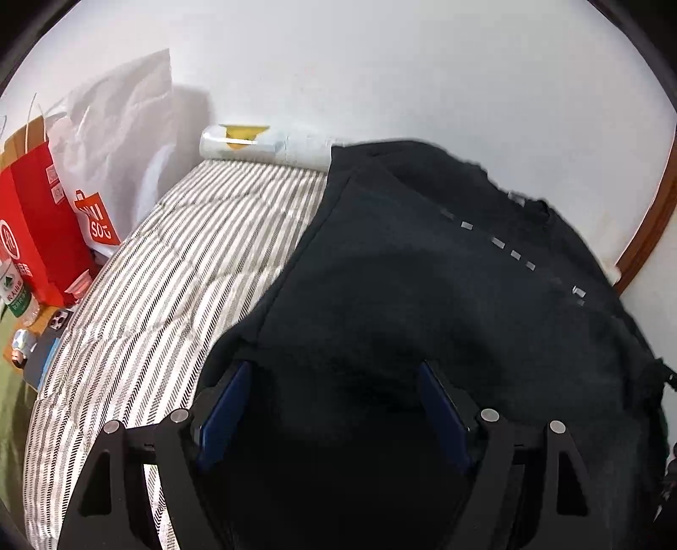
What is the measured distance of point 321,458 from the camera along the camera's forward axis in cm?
9.6

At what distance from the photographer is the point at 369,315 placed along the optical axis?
135 mm

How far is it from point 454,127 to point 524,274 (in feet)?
0.726

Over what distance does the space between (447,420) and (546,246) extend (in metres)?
0.385

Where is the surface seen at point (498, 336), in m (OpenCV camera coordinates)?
(0.113, 0.032, 0.152)

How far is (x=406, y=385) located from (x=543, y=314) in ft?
0.552

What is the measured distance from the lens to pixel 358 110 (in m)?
0.280

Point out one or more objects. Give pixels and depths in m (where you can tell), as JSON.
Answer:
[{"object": "white bag", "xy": [114, 139]}, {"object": "red paper bag", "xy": [34, 236]}, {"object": "striped mattress", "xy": [178, 262], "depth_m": 0.168}]

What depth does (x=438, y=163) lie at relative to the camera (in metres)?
0.269

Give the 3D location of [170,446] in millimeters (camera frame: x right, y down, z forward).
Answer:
(-46, 44, 53)

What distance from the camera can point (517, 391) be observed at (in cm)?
13.0

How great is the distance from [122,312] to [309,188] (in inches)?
8.38

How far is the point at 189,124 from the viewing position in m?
0.263

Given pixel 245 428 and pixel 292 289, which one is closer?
pixel 245 428

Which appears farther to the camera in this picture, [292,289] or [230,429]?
[292,289]

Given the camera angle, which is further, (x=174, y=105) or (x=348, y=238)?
(x=174, y=105)

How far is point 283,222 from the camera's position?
21.8 cm

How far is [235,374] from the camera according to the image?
9.6 centimetres
